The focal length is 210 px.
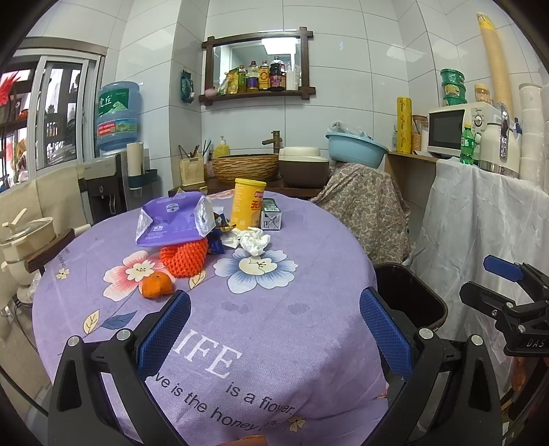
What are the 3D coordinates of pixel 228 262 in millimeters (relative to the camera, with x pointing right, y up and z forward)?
(-82, -56, 361)

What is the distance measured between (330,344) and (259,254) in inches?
8.33

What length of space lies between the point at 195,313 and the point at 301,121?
51.32 inches

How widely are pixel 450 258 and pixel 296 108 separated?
119.7cm

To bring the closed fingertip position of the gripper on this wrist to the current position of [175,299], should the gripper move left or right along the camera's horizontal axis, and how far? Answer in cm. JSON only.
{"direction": "left", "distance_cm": 5.1}

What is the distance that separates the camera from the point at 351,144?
0.907 metres

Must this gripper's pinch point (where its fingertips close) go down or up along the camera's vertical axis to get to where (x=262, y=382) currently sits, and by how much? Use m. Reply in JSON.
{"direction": "down", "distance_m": 0.108}

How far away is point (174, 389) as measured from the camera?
13.8 centimetres

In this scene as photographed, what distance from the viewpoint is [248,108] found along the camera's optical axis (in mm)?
1225

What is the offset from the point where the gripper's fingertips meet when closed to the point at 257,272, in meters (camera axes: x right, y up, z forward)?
(-0.028, -0.033, 0.204)

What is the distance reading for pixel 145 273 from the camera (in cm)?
31.2

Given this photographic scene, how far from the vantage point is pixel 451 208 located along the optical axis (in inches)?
21.62

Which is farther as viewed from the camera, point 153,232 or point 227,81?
point 227,81

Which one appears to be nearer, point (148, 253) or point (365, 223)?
point (148, 253)

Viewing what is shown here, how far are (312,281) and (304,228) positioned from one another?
7.67 inches

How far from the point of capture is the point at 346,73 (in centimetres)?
105.4

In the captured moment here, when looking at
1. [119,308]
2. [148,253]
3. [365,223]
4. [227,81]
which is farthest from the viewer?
[227,81]

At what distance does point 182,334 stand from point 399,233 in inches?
41.96

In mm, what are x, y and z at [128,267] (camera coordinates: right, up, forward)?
(-277, -70, 322)

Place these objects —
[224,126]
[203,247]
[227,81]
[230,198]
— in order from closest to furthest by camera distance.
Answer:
[203,247], [230,198], [227,81], [224,126]

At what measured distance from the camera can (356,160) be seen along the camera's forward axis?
931 millimetres

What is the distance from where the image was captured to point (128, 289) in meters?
0.267

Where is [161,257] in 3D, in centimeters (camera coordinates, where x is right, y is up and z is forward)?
(-19.5, -4.6, 32.0)

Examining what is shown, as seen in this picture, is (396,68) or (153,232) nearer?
(153,232)

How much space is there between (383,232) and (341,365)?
903mm

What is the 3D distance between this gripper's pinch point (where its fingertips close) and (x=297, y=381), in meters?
0.117

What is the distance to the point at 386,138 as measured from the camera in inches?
46.90
